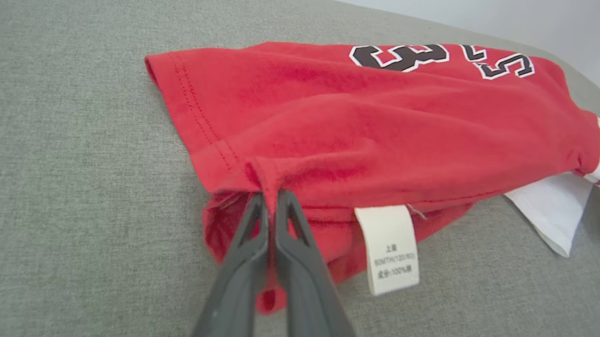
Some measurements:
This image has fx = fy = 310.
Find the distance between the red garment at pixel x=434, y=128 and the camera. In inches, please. 6.6 in
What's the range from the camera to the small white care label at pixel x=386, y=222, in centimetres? 12.1 cm
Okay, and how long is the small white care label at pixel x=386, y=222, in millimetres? 31 mm
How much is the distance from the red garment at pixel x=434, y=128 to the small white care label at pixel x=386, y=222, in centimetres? 7.8 cm
